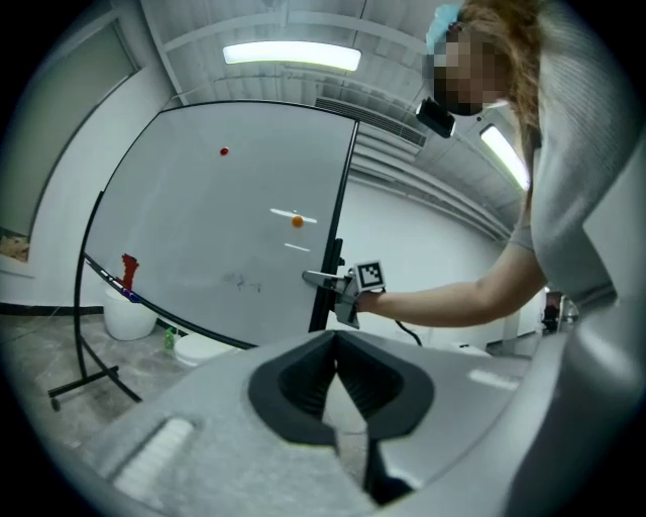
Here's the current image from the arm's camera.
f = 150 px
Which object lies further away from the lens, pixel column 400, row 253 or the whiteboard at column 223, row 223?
Pixel column 400, row 253
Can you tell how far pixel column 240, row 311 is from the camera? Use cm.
About 34.6 centimeters
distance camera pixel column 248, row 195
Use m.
About 0.393 meters
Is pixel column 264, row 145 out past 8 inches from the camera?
Yes
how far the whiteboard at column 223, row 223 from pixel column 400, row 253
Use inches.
About 73.0 inches
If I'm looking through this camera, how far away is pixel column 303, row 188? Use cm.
About 41.9 centimeters
